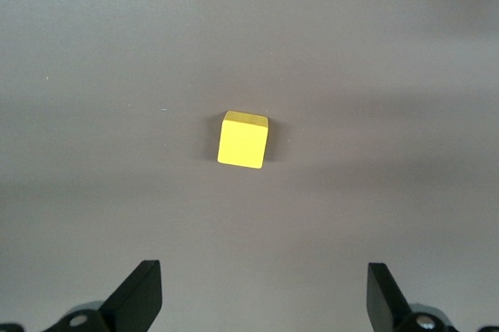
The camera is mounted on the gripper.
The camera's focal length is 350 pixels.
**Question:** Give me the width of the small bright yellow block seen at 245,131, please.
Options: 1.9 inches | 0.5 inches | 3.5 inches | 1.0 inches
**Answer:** 1.9 inches

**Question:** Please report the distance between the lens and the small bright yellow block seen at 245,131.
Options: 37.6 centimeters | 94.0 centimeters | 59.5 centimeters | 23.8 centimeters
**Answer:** 37.6 centimeters

